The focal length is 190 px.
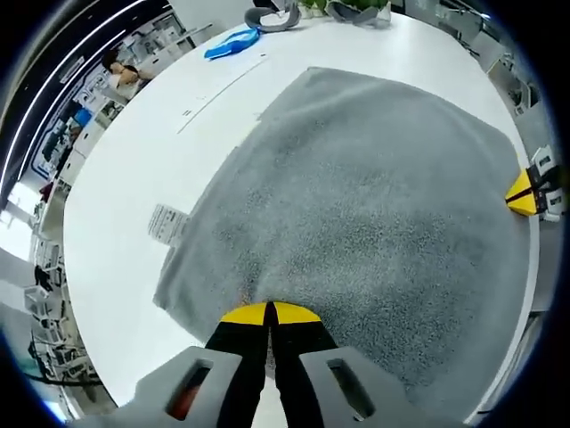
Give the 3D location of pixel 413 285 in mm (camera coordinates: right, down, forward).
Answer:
(93, 47, 98)

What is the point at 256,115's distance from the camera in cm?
19.7

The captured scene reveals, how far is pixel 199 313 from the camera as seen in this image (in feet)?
0.403

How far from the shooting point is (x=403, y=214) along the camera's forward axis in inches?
4.65

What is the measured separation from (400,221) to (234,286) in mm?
129

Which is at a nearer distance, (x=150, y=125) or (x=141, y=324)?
(x=141, y=324)

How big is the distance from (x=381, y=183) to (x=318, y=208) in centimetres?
5.6

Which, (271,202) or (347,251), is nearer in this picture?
(347,251)

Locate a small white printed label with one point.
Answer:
[167, 223]

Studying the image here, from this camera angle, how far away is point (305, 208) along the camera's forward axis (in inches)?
5.44

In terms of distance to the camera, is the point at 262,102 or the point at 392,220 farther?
the point at 262,102

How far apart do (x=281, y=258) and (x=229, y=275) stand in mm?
40

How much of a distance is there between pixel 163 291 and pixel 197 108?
263 mm

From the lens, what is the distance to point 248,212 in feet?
0.478

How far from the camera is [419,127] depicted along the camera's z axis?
14.2cm

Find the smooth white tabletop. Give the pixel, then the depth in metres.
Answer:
(134, 169), 0.235 metres

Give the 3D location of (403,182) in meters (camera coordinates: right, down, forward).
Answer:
(0.102, -0.028, 0.126)

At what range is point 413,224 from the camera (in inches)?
4.46

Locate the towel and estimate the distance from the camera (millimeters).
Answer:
(374, 205), 127 millimeters

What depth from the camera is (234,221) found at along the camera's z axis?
145mm
